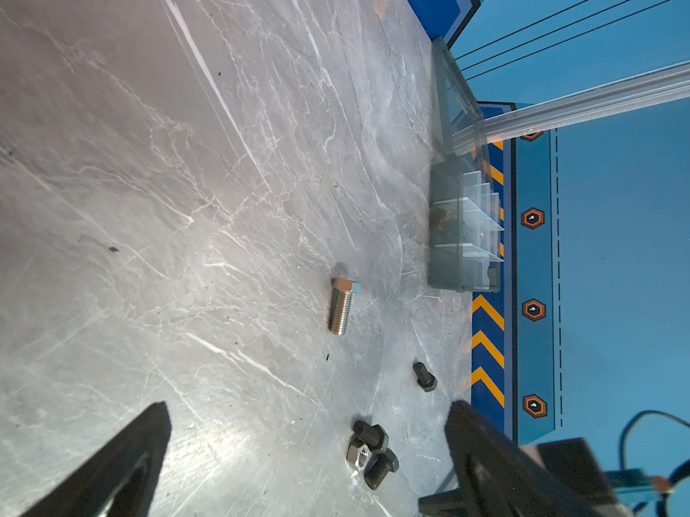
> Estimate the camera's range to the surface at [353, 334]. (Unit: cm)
31.9cm
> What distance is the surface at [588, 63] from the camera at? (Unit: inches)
23.1in
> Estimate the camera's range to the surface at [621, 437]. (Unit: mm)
632mm
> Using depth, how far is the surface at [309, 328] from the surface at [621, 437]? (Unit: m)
0.715m
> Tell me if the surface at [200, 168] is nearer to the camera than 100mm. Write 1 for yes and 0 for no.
0
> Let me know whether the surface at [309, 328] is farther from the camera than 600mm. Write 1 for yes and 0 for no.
0
